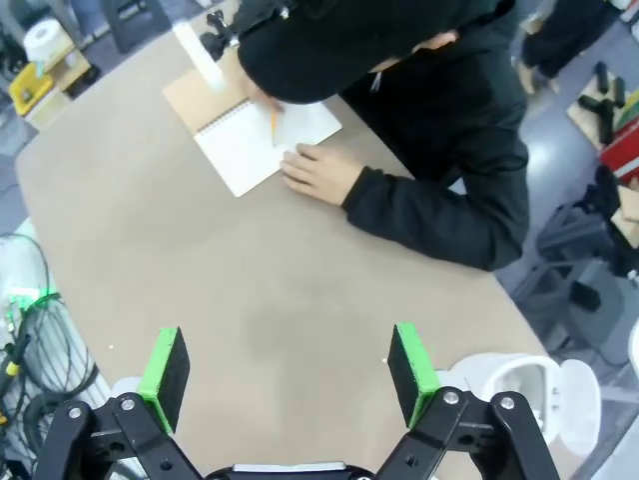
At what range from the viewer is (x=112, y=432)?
0.257 feet

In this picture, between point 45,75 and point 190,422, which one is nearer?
point 190,422

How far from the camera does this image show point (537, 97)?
1648 mm

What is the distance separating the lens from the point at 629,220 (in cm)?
98.4

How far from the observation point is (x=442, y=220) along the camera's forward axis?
1.629ft

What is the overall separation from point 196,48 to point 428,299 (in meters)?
0.450

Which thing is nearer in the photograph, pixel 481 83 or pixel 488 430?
pixel 488 430

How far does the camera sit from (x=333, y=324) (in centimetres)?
51.7

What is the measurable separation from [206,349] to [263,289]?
12.5 centimetres

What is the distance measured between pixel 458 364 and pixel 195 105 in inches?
24.06

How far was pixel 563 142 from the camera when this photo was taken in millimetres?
1597

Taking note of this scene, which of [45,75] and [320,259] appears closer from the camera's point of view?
[320,259]

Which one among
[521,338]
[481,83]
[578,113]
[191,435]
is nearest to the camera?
[481,83]

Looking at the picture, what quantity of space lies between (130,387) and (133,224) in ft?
1.697

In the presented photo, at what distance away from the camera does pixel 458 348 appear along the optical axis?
20.15 inches

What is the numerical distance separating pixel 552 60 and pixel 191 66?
176.0 centimetres

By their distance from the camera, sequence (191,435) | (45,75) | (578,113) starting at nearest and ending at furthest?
(191,435) < (45,75) < (578,113)

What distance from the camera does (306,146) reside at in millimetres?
532

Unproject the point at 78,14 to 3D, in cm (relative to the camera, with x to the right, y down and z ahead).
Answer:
(-164.1, -158.5, 168.7)

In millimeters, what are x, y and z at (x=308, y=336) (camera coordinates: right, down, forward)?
(-17, 127, 513)

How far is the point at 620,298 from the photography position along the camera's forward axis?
1013mm

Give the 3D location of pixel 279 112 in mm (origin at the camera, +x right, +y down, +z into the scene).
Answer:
(-69, -229, 582)

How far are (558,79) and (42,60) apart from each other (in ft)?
9.382
